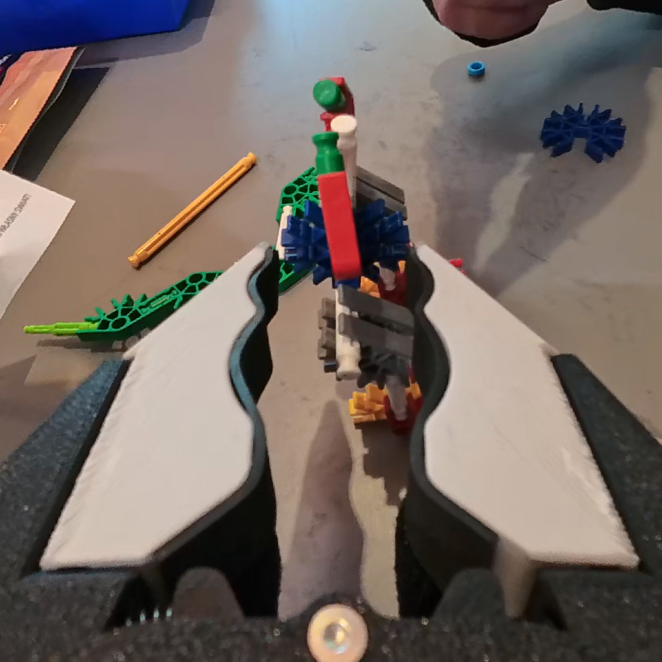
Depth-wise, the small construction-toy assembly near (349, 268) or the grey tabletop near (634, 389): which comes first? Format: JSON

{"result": "small construction-toy assembly"}

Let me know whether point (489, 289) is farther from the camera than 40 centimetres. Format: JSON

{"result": false}

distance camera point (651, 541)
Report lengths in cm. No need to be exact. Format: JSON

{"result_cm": 6}

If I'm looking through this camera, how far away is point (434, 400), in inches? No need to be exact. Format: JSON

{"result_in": 4}

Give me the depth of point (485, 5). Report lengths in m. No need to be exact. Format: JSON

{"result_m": 0.22}

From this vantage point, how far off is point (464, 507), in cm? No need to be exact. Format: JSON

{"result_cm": 7}

